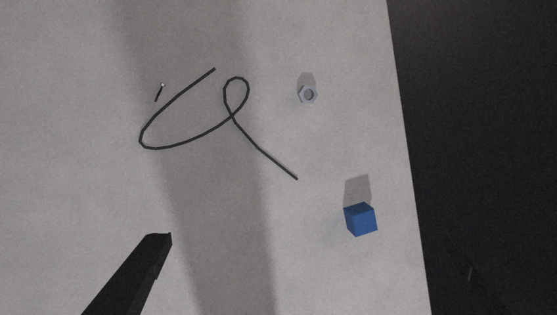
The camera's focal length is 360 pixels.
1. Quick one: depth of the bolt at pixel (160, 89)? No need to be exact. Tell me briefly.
The camera is 38 cm from the bolt at pixel (160, 89).
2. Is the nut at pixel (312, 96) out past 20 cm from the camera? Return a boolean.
True
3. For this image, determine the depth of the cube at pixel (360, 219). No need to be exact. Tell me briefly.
It's 43 cm away.
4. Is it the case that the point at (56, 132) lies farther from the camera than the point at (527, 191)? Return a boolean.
False
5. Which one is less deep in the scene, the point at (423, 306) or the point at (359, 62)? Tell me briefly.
The point at (359, 62), I think.
